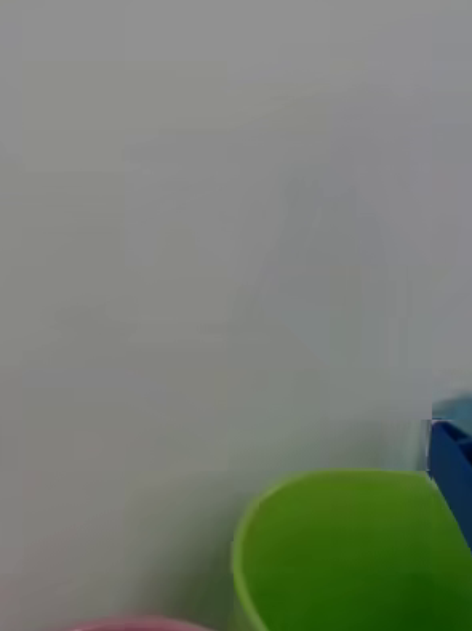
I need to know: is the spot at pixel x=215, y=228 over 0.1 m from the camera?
Yes.
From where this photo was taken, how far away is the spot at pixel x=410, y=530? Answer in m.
0.393 m.
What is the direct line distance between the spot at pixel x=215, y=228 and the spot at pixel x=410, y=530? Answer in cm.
21.7 cm.
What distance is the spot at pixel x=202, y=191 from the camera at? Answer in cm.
33.3 cm.
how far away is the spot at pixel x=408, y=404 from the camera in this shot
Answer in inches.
18.5 in.
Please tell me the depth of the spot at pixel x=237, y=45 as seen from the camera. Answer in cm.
32.6 cm.
